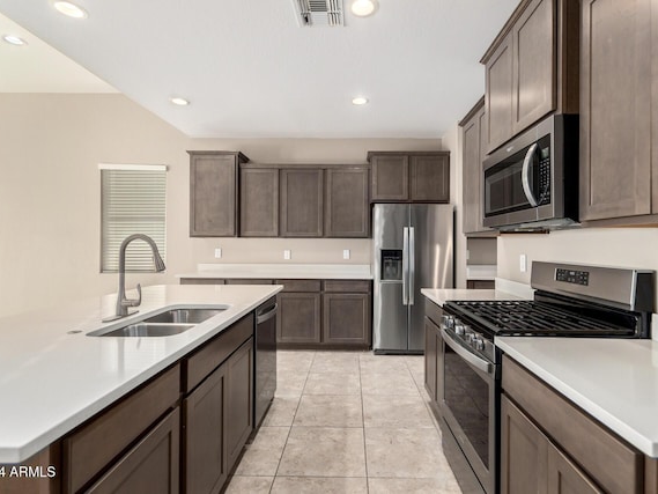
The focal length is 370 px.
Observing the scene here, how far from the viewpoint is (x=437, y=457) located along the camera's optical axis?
2.17 m

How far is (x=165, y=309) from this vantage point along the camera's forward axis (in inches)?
79.9

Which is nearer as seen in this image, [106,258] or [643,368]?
[643,368]

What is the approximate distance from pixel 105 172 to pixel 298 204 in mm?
2714

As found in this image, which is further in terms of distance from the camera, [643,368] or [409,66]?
[409,66]

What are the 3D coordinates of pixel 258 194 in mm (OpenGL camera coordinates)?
(-888, 659, -4676)

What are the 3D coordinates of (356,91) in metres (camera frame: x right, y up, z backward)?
(0.26, 1.42, -3.35)

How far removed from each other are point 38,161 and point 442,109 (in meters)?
5.23

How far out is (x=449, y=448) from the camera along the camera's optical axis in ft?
6.63

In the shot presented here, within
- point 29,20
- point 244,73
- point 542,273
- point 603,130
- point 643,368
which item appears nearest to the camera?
point 643,368

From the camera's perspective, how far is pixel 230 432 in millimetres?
1857

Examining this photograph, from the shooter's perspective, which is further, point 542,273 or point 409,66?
point 409,66

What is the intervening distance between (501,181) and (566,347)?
1109mm

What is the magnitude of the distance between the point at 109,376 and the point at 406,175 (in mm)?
3941

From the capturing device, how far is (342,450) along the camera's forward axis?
225cm

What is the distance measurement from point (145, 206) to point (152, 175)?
0.44m

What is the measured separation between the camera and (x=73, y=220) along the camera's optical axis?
5064 millimetres

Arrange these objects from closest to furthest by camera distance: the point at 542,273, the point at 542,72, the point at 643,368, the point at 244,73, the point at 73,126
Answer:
the point at 643,368
the point at 542,72
the point at 542,273
the point at 244,73
the point at 73,126

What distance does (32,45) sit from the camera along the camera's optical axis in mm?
3829

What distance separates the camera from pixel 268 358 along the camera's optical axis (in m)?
2.73

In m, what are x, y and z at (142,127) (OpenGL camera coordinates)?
(-2.50, 1.61, -5.05)

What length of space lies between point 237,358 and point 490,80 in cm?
224

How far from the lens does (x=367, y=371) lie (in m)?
3.68
